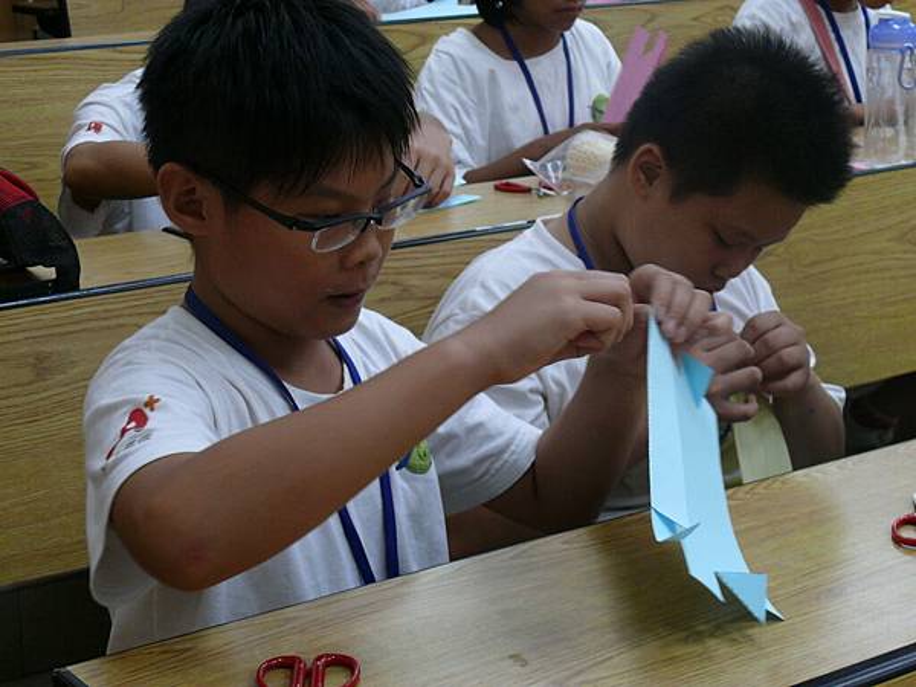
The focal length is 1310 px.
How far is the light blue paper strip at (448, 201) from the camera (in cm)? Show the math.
Edges: (423, 208), (480, 197)
True size ~ 9.9 cm
Apparent size = sqrt((480 - 423)**2 + (208 - 197)**2) = 58 px
Depth = focal length * true size / apparent size = 1310 * 9.9 / 58 = 223.6 cm
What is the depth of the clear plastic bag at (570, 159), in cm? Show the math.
Edges: (537, 183), (617, 140)
True size ~ 16.0 cm
Apparent size = sqrt((617 - 537)**2 + (183 - 140)**2) = 91 px
Depth = focal length * true size / apparent size = 1310 * 16.0 / 91 = 230.3 cm
